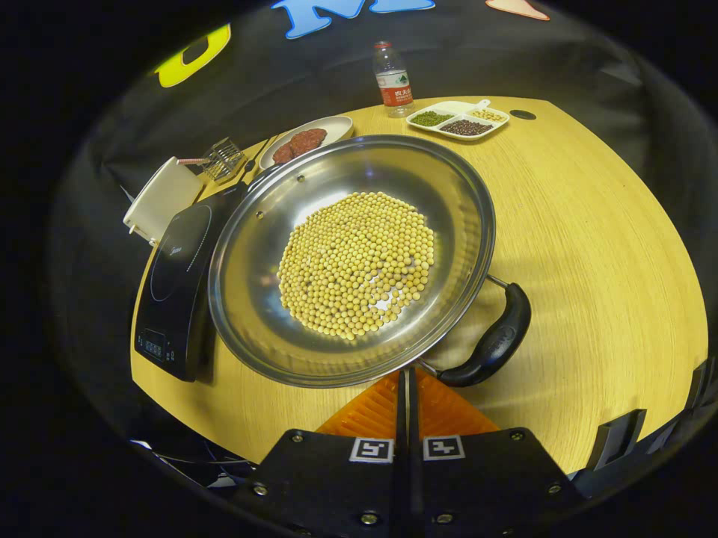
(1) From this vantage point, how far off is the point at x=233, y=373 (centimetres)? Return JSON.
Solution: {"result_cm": 23.5}
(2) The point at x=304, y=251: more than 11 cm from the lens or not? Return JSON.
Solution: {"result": true}
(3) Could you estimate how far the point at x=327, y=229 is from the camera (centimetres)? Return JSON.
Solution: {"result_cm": 25.4}
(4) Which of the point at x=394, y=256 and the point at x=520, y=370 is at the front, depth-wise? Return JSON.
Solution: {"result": "point at x=520, y=370"}
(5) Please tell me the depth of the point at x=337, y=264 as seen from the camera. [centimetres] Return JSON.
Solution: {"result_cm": 23.0}
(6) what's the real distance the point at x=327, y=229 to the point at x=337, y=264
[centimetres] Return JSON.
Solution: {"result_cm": 5.1}
